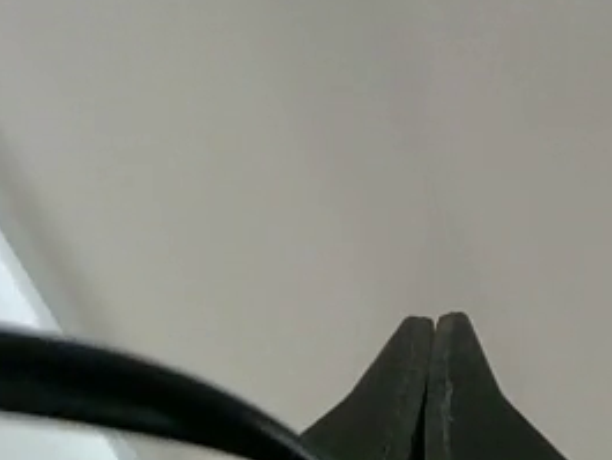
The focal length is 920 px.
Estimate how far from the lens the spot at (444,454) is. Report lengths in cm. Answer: 8.7
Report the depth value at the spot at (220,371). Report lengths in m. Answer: 0.630
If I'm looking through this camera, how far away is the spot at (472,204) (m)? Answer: 0.490
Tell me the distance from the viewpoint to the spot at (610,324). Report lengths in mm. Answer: 502
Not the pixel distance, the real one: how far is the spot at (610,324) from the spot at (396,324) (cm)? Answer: 12.9
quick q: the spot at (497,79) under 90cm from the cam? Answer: Yes.
